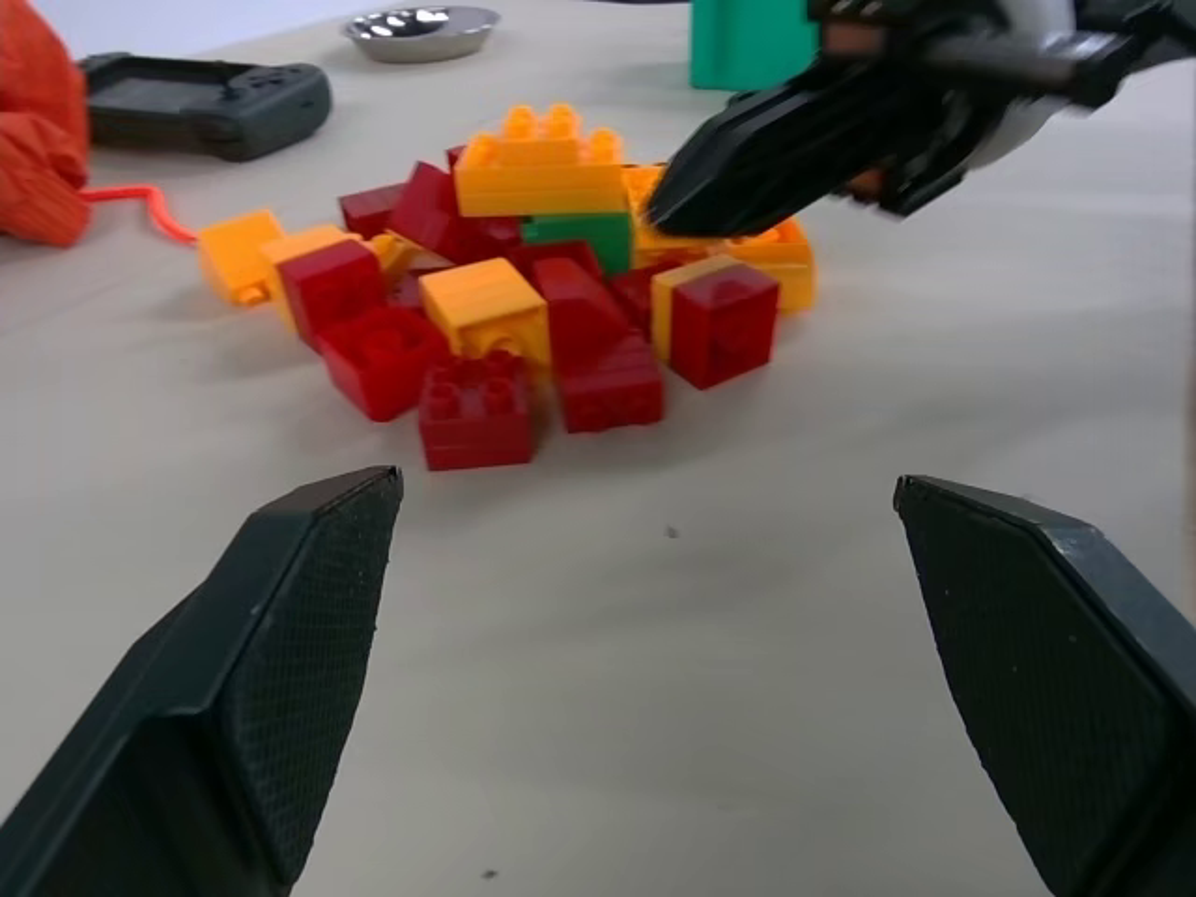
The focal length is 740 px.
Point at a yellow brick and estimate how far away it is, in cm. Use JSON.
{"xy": [234, 270], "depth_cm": 28.9}
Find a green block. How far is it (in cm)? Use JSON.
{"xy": [608, 232], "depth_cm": 26.1}
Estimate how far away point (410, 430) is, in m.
0.242
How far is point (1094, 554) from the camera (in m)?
0.070
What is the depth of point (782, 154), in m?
0.191
